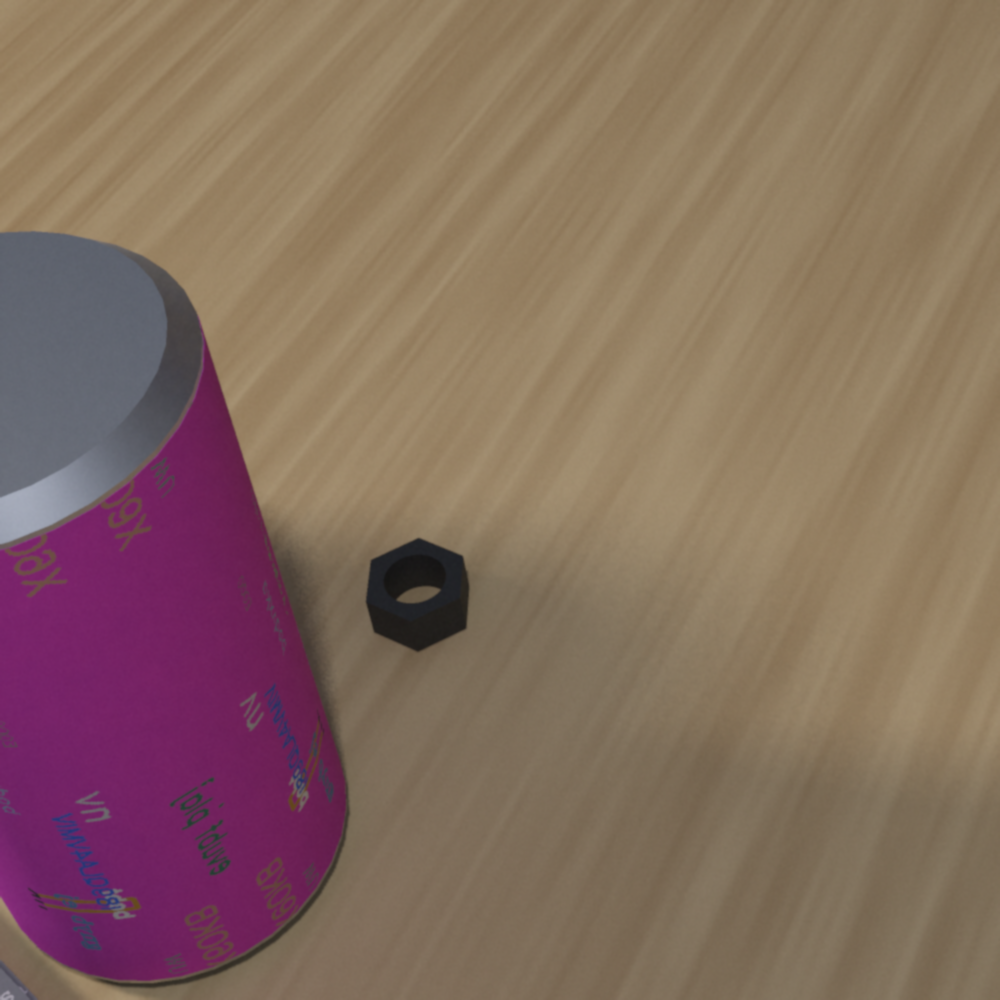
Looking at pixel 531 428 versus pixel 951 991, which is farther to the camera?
pixel 531 428

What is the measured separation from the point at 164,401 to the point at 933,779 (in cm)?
16.4

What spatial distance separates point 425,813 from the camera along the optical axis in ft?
1.094

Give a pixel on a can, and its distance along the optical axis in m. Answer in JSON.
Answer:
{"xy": [142, 637], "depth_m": 0.252}

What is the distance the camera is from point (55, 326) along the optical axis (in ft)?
0.824

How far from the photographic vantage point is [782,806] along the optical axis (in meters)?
0.326

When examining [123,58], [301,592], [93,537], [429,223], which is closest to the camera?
[93,537]

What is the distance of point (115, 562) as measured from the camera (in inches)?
9.47

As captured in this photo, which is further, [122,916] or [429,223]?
[429,223]

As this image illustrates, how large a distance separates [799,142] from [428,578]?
6.65 inches

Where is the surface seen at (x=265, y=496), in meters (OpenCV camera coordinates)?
(-0.052, -0.001, 0.395)

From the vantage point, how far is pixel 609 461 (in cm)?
39.0

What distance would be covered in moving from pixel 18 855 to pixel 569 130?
26.4 cm

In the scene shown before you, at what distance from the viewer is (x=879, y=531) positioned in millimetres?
367

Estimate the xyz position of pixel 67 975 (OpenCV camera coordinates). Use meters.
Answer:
(-0.078, 0.085, 0.319)

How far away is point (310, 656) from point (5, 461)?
137 millimetres

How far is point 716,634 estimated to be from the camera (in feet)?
1.162

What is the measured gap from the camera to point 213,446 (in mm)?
253
